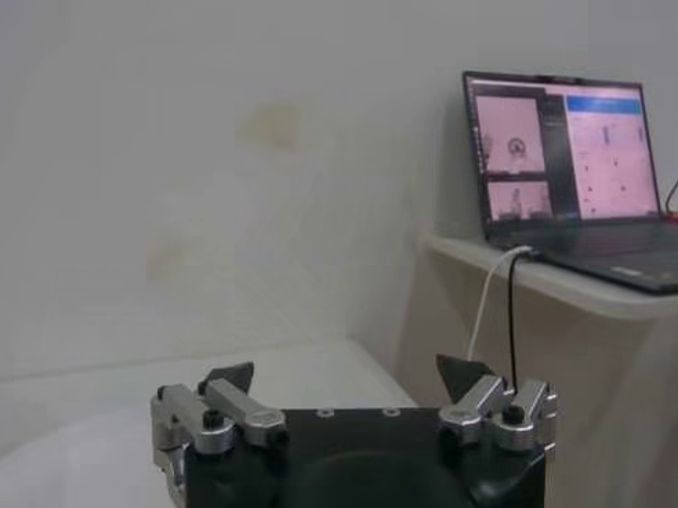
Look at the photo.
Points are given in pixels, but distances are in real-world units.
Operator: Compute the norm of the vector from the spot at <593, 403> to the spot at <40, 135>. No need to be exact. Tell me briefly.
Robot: Around 109cm, point to point.
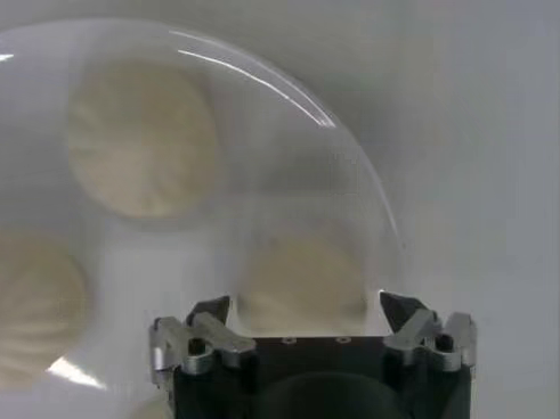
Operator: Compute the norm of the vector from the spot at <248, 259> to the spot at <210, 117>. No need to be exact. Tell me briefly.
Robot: Around 9cm, point to point.
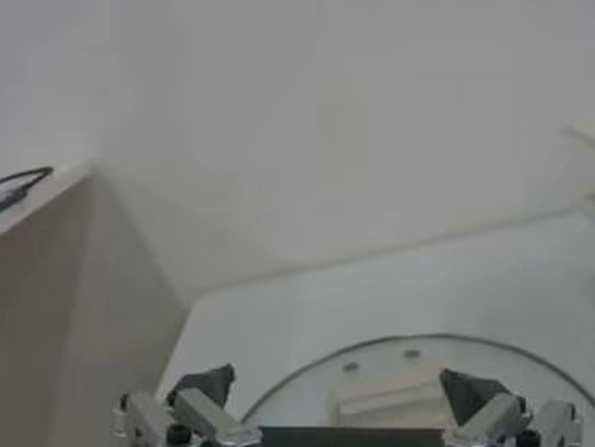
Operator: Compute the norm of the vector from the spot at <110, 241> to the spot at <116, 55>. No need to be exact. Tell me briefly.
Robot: Around 23cm, point to point.
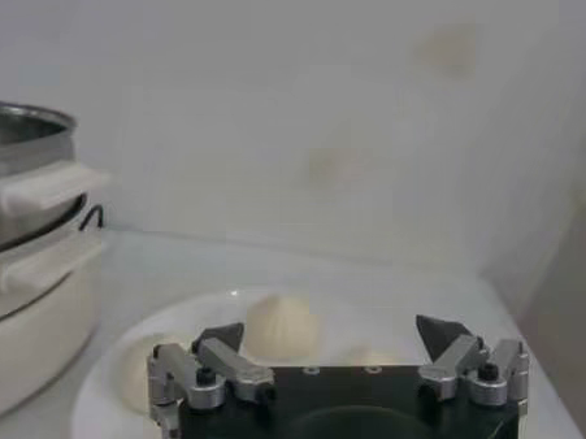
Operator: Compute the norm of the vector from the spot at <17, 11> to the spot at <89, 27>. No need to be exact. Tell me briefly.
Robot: Around 10cm, point to point.
